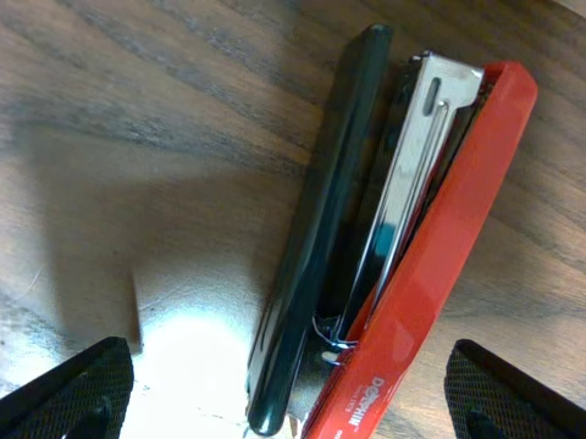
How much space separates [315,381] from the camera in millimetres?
93

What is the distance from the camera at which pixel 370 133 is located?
3.74 inches

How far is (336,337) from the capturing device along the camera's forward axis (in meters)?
0.09

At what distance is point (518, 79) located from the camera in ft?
0.26

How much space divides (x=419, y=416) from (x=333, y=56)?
106 mm

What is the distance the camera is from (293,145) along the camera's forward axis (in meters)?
0.09

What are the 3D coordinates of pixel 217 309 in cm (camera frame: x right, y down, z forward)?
(-1.9, 2.3, 10.1)

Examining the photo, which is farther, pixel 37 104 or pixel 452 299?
pixel 452 299

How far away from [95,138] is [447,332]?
105mm

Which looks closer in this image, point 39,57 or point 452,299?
point 39,57

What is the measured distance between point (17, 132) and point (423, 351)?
117 mm

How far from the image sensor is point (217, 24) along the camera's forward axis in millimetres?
85

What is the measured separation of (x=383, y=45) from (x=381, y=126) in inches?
0.87

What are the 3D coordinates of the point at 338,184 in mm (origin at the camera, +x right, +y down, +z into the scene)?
(9, -7, 80)

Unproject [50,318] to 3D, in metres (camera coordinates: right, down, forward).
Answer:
(-0.059, 0.024, 0.095)

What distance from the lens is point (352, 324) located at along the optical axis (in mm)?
88

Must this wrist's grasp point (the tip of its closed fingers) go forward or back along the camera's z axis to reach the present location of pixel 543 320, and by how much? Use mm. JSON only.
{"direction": "forward", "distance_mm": 23}

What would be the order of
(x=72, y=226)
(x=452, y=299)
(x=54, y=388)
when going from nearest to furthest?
(x=54, y=388) → (x=72, y=226) → (x=452, y=299)

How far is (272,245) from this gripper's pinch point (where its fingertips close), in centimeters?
2.8

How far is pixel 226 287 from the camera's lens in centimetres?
10.0

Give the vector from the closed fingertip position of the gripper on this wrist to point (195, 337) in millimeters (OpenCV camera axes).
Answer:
(-23, -3, 7)

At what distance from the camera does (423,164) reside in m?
0.08

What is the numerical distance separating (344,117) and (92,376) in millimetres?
72

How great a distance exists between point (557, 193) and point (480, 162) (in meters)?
0.04

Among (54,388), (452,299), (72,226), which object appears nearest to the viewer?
(54,388)

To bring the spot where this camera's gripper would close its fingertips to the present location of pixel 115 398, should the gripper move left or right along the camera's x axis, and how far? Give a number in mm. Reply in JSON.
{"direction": "left", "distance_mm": 37}

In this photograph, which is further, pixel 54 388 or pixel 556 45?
pixel 556 45
